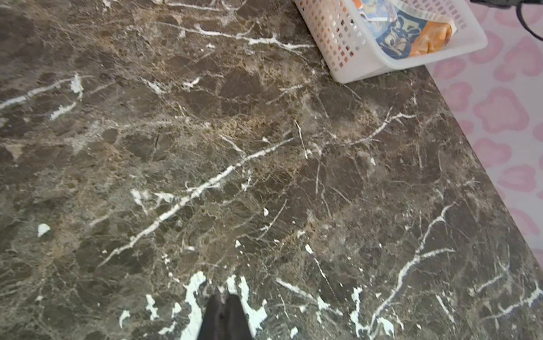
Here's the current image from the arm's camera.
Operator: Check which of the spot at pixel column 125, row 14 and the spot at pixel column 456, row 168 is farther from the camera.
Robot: The spot at pixel column 456, row 168
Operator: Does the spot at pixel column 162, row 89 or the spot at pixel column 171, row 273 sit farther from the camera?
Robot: The spot at pixel column 162, row 89
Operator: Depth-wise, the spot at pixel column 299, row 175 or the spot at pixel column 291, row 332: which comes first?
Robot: The spot at pixel column 291, row 332
